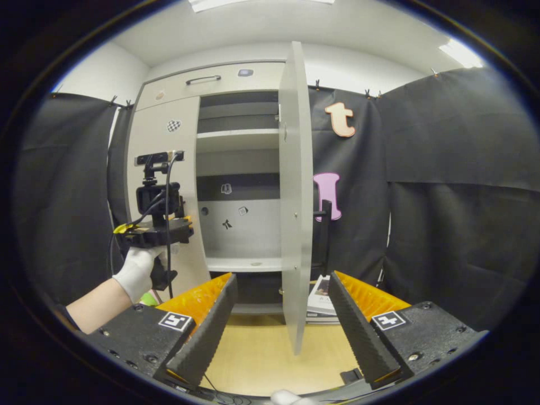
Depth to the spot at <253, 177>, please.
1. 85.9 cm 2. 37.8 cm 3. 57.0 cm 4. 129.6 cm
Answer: 1
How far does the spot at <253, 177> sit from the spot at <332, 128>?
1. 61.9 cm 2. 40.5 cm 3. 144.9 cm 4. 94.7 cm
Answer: 1
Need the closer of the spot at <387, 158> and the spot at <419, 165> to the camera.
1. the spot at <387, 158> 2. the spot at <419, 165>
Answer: 2
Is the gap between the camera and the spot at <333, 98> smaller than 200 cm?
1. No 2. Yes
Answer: 2
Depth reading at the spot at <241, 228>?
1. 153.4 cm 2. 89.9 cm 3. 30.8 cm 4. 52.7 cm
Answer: 2
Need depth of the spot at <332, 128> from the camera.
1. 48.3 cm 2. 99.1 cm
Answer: 2
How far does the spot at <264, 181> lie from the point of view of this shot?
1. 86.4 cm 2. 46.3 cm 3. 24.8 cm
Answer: 1
